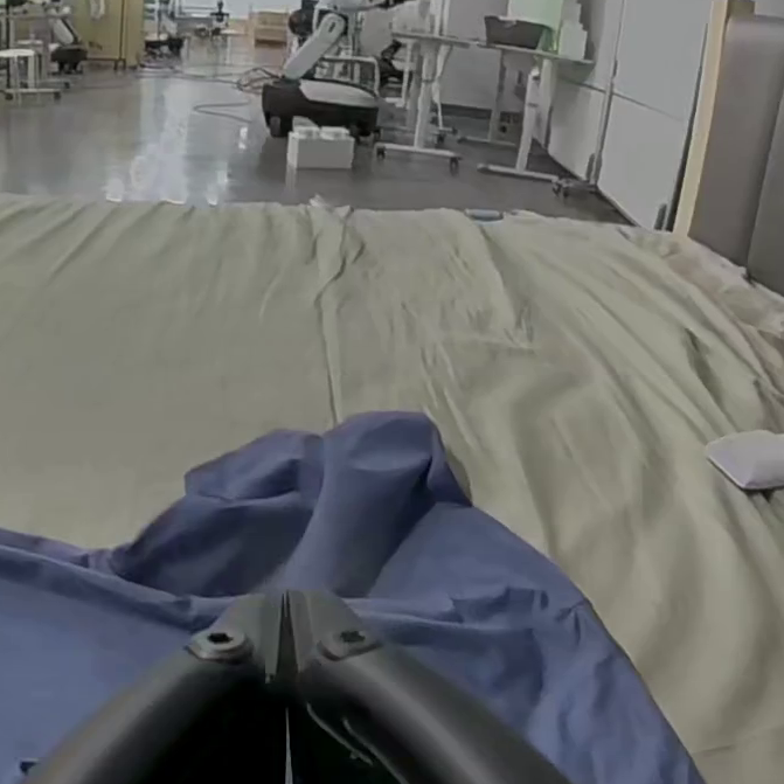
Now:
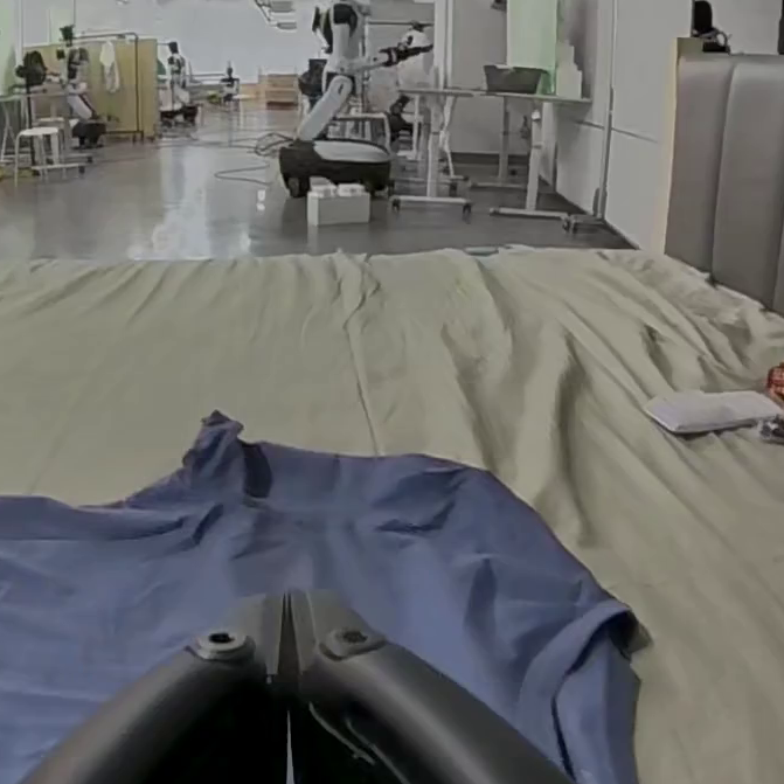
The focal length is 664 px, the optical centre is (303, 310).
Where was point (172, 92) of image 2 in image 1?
[159, 22]
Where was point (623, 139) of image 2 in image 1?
[625, 106]
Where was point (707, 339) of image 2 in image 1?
[761, 357]
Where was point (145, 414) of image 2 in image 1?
[42, 415]
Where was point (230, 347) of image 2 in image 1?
[170, 321]
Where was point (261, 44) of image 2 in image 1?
out of view
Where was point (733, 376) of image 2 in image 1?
out of view
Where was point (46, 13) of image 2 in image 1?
out of view
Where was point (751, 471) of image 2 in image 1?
out of view
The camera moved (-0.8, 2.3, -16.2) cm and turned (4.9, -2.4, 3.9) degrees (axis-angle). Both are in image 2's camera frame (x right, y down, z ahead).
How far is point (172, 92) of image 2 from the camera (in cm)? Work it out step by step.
Match in image 1: (159, 22)
Lens distortion: too large to triangulate
Estimated depth ≈ 666.4 cm
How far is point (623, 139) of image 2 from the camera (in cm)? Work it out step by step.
Match in image 1: (625, 106)
Lens distortion: too large to triangulate
Estimated depth ≈ 299.1 cm
